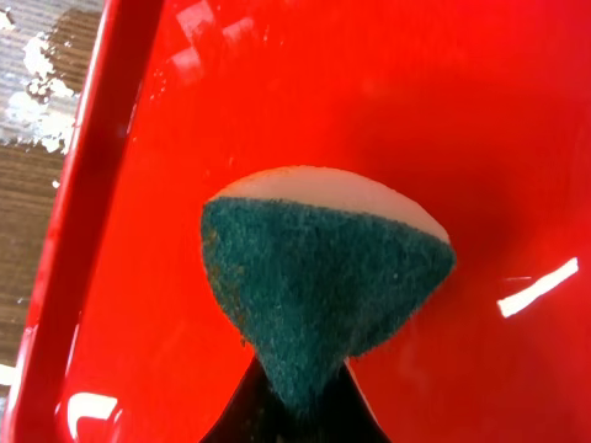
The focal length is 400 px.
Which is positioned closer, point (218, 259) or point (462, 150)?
point (218, 259)

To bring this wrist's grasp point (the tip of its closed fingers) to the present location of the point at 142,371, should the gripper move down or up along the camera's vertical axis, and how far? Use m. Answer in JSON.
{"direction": "down", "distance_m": 0.026}

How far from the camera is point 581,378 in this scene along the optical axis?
18.3cm

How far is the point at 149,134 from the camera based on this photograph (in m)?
0.15

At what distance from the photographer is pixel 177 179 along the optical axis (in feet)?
0.51

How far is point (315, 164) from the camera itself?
15.9cm

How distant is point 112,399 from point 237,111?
0.410 feet

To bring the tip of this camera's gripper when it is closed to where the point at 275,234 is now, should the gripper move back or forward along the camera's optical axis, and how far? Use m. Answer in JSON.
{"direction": "back", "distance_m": 0.026}

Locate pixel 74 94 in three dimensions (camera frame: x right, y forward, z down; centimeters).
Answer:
(-8.3, 14.9, -4.8)

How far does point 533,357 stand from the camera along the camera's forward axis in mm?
179

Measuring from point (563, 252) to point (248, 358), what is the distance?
0.14 meters

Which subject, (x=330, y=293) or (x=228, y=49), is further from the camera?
(x=228, y=49)

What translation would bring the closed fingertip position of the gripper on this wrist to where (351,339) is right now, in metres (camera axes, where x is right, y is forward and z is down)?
(0.010, -0.023, -0.013)

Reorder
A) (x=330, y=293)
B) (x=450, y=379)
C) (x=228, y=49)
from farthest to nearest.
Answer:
(x=450, y=379)
(x=228, y=49)
(x=330, y=293)

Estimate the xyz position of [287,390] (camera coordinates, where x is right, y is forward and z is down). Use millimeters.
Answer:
(-1, 70, 30)

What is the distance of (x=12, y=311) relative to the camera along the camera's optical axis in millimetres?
155

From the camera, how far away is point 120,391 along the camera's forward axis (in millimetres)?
160

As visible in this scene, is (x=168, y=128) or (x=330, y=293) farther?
(x=168, y=128)

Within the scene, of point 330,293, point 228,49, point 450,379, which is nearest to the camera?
point 330,293

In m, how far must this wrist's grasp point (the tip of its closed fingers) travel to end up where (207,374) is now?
0.08

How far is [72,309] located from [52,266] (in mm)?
22

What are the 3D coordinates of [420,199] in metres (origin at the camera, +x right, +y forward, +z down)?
(0.052, 0.165, -0.009)

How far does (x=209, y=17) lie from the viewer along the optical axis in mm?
150

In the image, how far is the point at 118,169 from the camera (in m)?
0.15

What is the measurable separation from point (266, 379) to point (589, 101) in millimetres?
181

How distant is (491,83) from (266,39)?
94 mm

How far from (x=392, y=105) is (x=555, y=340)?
0.427 ft
